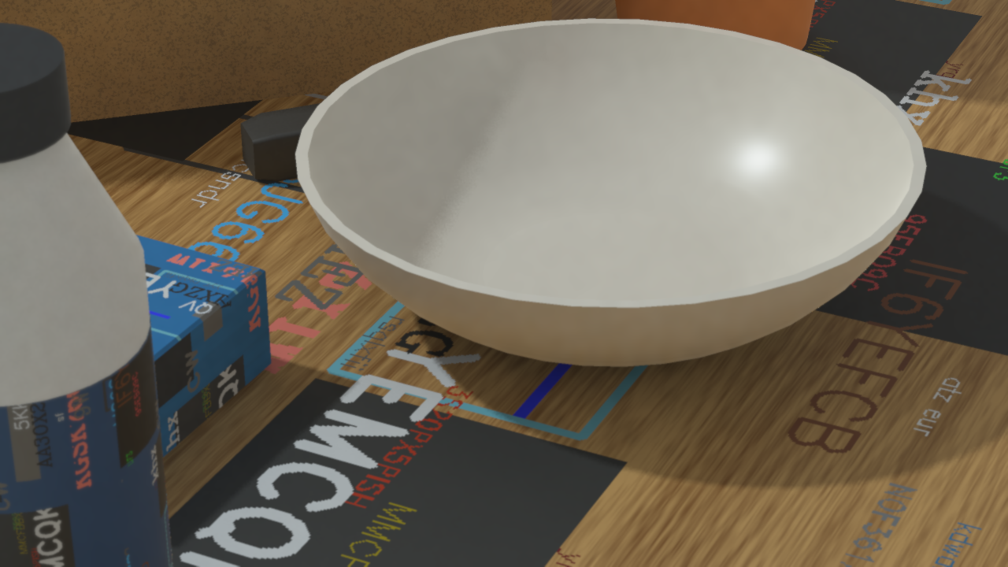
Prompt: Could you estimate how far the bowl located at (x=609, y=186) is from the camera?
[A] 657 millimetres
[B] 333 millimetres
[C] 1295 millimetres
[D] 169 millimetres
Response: [A]

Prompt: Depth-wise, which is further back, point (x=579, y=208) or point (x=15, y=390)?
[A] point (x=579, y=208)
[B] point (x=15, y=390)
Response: [A]

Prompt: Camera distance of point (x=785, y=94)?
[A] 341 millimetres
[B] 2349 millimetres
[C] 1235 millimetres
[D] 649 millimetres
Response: [D]

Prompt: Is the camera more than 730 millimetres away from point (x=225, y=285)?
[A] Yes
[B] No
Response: [B]

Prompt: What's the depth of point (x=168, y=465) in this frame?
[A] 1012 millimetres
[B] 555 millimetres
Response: [B]

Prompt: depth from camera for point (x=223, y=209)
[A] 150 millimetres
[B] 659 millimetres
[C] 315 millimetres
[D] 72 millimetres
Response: [B]

